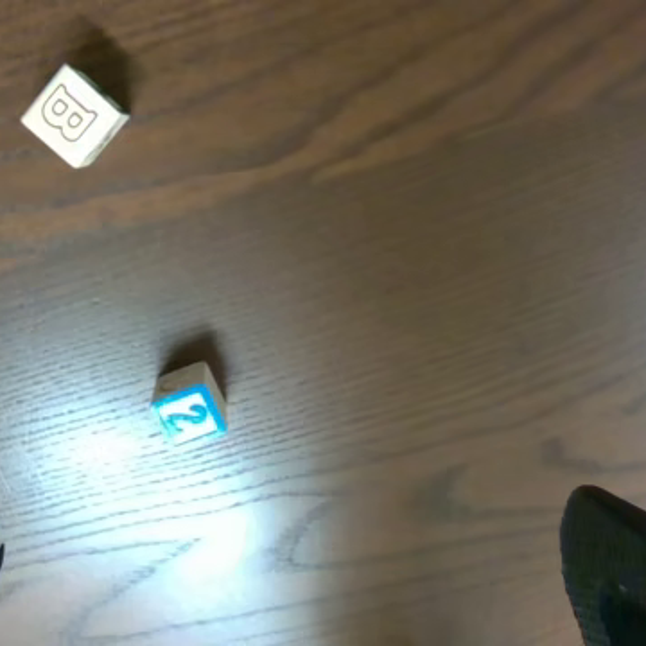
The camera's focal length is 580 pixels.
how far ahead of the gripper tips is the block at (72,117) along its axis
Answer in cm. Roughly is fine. 18 cm
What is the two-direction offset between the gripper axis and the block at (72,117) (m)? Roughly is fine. left 0.08 m, then up 0.05 m
